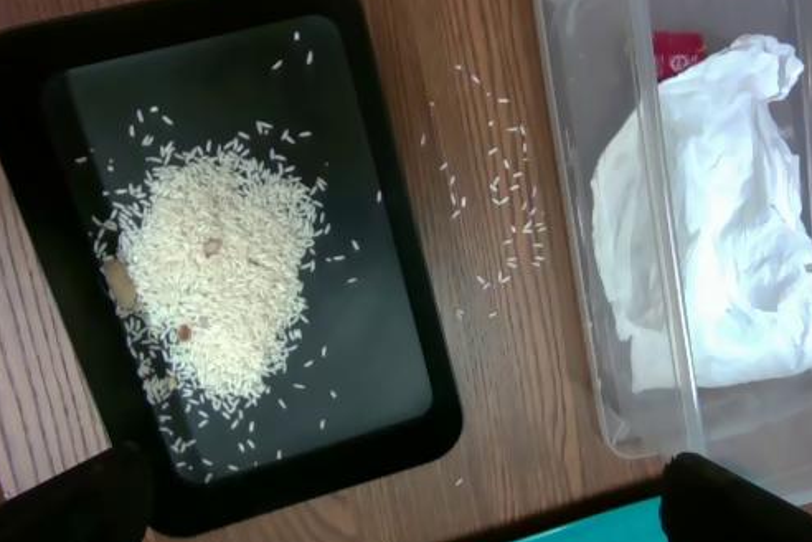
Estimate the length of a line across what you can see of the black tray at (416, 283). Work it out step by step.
Physical size ~ 20.8 cm
Edges: (52, 295), (410, 206)
Size in the image = sqrt((410 - 52)**2 + (295 - 206)**2) = 369 px
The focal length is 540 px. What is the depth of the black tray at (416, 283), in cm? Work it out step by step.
Depth = focal length * physical size / size in the image = 540 * 20.8 / 369 = 30.4 cm
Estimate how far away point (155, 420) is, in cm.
31.7
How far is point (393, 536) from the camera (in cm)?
35.7
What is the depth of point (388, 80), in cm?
31.2
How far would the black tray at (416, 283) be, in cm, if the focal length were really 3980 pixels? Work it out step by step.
Depth = focal length * physical size / size in the image = 3980 * 20.8 / 369 = 224.3 cm
